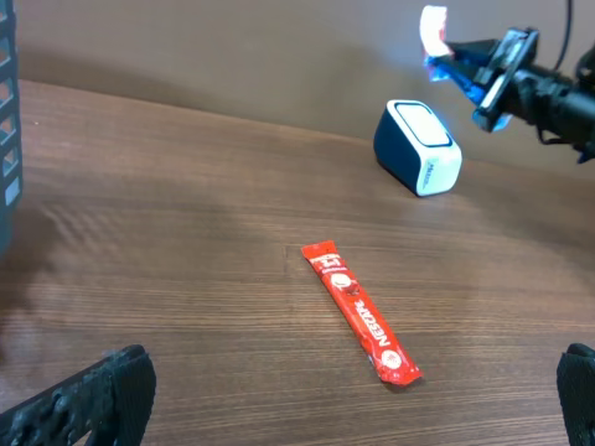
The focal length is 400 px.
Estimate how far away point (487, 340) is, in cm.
35.7
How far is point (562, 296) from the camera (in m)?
0.45
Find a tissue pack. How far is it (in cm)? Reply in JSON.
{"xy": [434, 29], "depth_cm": 46.7}
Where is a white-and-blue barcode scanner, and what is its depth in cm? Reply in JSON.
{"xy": [418, 146], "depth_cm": 51.6}
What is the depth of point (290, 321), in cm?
31.0
